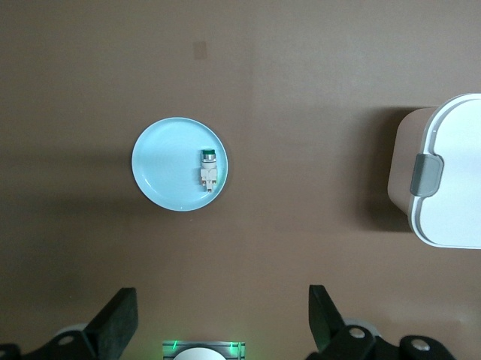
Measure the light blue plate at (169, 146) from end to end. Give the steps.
Physical size ~ 18.5 cm
Edges: (132, 164), (227, 164)
Size in pixels = 227 - 132 = 95 px
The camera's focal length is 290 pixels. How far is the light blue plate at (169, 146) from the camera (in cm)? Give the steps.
Depth = focal length * physical size / size in pixels = 290 * 18.5 / 95 = 56.5 cm
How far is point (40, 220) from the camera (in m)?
0.61
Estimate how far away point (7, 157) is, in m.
0.57
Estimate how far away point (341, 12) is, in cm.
51.0
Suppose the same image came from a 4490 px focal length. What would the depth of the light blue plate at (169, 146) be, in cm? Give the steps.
Depth = focal length * physical size / size in pixels = 4490 * 18.5 / 95 = 874.4 cm
